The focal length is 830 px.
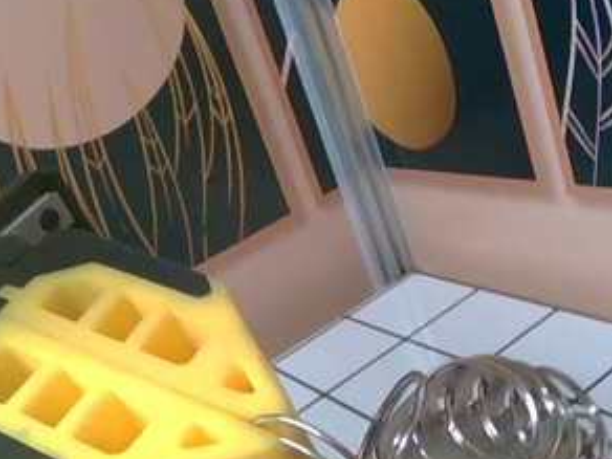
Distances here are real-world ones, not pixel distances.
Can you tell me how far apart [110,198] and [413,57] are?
0.319 m

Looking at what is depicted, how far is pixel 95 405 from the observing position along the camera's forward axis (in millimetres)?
130

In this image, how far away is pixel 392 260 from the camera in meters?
0.956

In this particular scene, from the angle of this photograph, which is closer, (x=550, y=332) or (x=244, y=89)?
(x=550, y=332)

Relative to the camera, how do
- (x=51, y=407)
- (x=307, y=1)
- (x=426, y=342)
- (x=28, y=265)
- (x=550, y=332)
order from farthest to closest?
(x=307, y=1) → (x=426, y=342) → (x=550, y=332) → (x=28, y=265) → (x=51, y=407)

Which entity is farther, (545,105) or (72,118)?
(72,118)

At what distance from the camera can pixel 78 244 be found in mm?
161

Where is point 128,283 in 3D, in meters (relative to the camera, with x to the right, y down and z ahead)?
(-0.033, 0.010, 0.150)

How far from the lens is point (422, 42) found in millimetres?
776

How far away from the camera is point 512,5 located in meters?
0.671

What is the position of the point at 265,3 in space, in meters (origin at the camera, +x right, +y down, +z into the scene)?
(-0.043, -0.231, 0.856)

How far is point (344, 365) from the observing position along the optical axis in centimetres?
78.7

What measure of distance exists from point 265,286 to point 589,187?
35.9cm

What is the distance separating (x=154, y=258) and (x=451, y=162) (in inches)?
27.20

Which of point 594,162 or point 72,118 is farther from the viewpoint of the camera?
point 72,118

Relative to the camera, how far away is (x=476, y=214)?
82.8 centimetres

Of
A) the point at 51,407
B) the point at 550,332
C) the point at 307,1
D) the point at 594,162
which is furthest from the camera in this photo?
the point at 307,1

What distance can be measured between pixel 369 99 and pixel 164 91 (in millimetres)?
217

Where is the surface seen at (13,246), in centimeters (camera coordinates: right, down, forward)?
(-5.9, 0.3, 16.4)

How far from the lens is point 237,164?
0.864m

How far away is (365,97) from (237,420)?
784mm

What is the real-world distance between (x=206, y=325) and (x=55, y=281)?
32mm

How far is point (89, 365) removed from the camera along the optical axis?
0.135 metres
